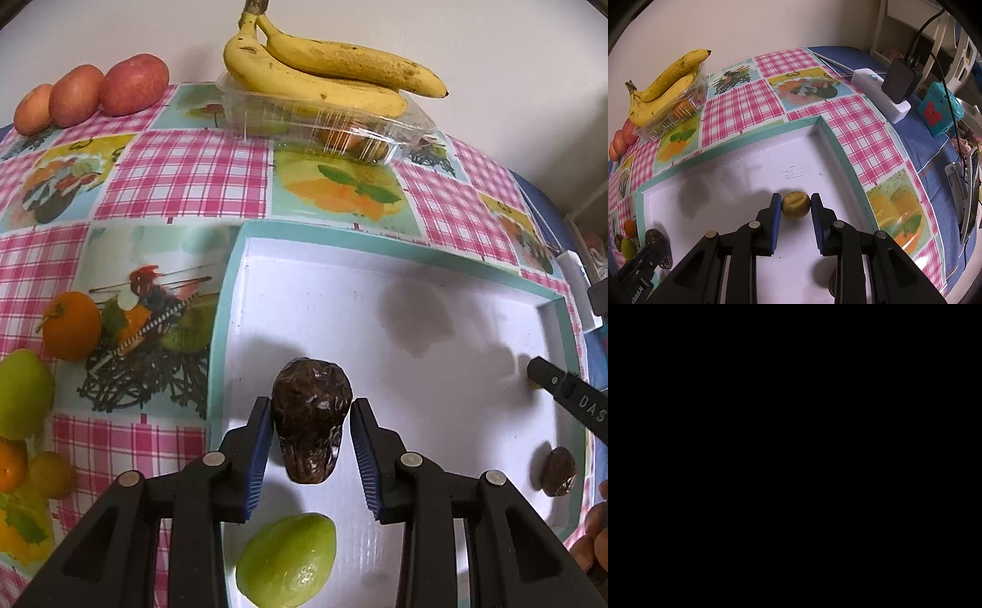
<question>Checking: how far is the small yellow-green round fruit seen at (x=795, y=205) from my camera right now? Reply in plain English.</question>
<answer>The camera is 0.111m from the small yellow-green round fruit seen at (x=795, y=205).</answer>
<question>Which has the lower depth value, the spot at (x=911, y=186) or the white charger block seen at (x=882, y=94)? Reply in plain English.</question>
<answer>The spot at (x=911, y=186) is the nearer one.</answer>
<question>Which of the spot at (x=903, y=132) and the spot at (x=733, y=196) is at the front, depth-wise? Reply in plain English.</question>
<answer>It's the spot at (x=733, y=196).</answer>
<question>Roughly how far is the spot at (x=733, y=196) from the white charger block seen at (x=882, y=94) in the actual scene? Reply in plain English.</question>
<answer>Roughly 0.248m.</answer>
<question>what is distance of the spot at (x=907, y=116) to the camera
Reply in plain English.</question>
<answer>It's about 0.187m away.</answer>
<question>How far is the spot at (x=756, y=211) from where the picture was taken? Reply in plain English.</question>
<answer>It's roughly 0.133m from the lens.</answer>
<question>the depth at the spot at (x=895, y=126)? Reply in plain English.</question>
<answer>Close to 0.177m.</answer>
